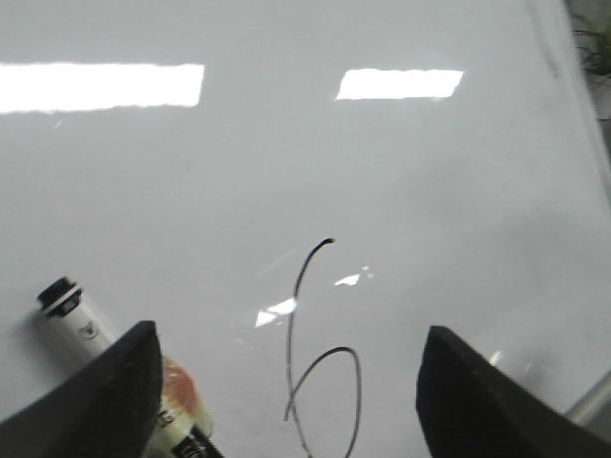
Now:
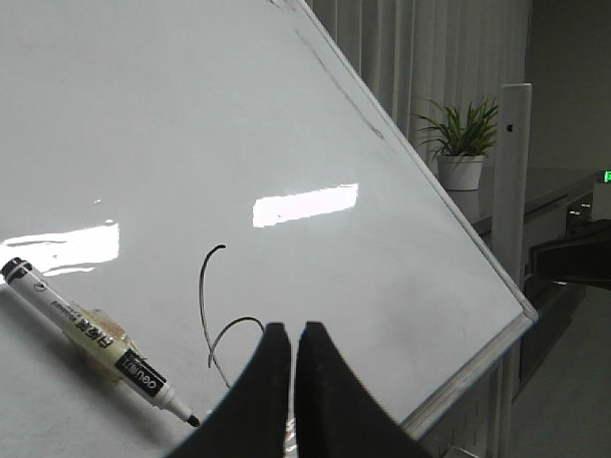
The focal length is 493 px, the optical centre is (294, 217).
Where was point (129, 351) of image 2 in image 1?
[193, 430]
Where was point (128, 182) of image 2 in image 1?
[227, 142]
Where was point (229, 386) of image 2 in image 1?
[306, 447]
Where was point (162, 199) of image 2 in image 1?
[265, 169]
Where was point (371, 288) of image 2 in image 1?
[495, 305]
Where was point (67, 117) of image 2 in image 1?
[159, 30]
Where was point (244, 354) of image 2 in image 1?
[330, 400]
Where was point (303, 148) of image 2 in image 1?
[456, 92]
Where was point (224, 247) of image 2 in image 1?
[331, 241]
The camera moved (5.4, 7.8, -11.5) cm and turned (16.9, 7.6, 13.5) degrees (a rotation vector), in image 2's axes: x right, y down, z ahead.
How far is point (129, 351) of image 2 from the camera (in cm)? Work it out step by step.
Same point in image 1: (193, 430)
Lens distortion: small
Corrected for the turn = (193, 430) rotated by (-16.9, -7.6, -13.5) degrees = (180, 679)
Shift in y = 679 - 351 = 328 px
Pixels from centre = 679 - 217 = 462 px
Depth = (focal length * move down - pixels from centre * move ahead) / shift = (493 * 7.8 - 462 * (-11.5)) / 328 = (3845.4 - (-5313)) / 328 = 9158.4 / 328 = 27.9 cm
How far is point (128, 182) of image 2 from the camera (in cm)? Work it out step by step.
Same point in image 1: (227, 142)
Lens distortion: small
Corrected for the turn = (227, 142) rotated by (-16.9, -7.6, -13.5) degrees = (160, 314)
Shift in y = 314 - 182 = 132 px
Pixels from centre = 314 - 217 = 97 px
Depth = (focal length * move down - pixels from centre * move ahead) / shift = (493 * 7.8 - 97 * (-11.5)) / 132 = (3845.4 - (-1115.5)) / 132 = 4960.9 / 132 = 37.6 cm
